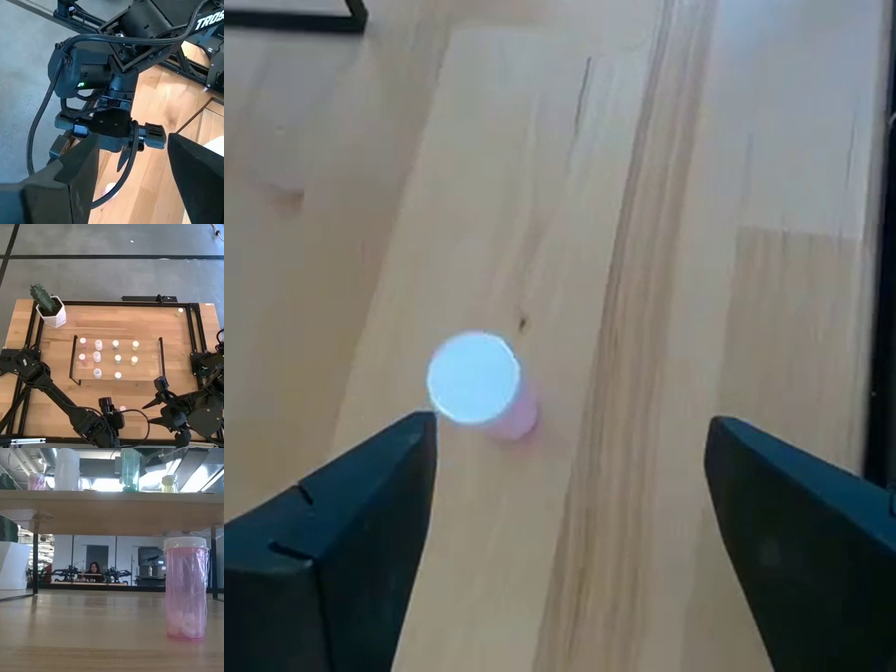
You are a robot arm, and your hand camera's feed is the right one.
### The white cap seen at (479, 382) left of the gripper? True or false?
true

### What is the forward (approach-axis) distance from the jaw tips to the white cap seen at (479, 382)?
about 60 mm

